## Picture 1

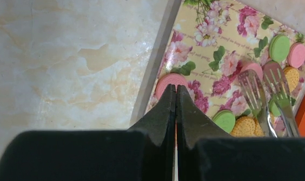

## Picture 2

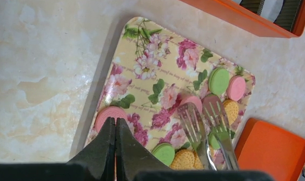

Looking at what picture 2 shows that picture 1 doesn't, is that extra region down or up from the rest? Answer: Up.
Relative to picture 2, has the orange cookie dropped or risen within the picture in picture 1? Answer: Risen.
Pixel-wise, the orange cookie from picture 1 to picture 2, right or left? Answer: Left.
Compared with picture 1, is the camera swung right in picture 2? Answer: Yes.
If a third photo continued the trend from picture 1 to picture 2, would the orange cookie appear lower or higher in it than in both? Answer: Lower.
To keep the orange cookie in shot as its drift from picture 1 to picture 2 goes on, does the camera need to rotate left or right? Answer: Left.
